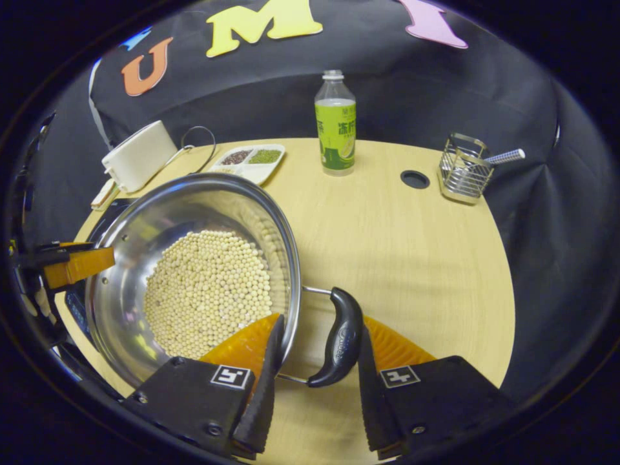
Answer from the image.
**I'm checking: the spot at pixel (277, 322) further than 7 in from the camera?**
No

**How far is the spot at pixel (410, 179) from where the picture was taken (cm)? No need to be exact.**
34 cm

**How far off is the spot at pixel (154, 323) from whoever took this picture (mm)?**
181 mm

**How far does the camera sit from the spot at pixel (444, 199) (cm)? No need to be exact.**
30 cm

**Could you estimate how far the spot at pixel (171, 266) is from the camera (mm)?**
224 mm

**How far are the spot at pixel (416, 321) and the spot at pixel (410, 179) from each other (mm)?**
277 mm

